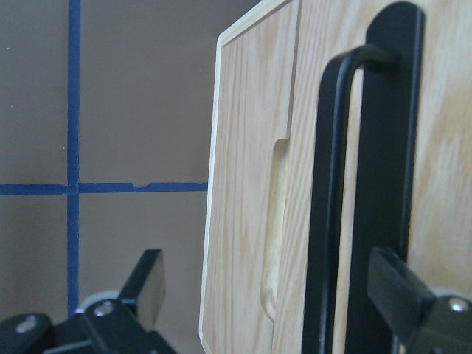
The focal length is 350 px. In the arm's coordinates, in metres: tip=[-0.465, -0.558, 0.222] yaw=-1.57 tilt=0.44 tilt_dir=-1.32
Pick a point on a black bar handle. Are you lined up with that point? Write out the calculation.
Black bar handle: at (328, 222)
Going straight down, the gripper lands at: (169, 194)
Error right in the picture: about 0.009 m
Error up in the picture: about 0.023 m (as if seen from straight overhead; perspective puts the point's pixel below the landing spot)
Picture right, in the arm's axes = (cos(yaw), sin(yaw)) = (cos(-1.57), sin(-1.57)) = (0.001, -1.000)
Picture up, in the arm's axes = (-sin(yaw), cos(yaw)) = (1.000, 0.001)
Move = error right * picture right + error up * picture up = 0.009 * (0.001, -1.000) + 0.023 * (1.000, 0.001) = (0.023, -0.009) m
New position = tip + move = (-0.465, -0.558) + (0.023, -0.009) = (-0.442, -0.567) m
Length of the move = sqrt(0.023^2 + (-0.009)^2) = 0.025 m
Lined up (within 0.02 m)? 0.025 >= 0.02, so no
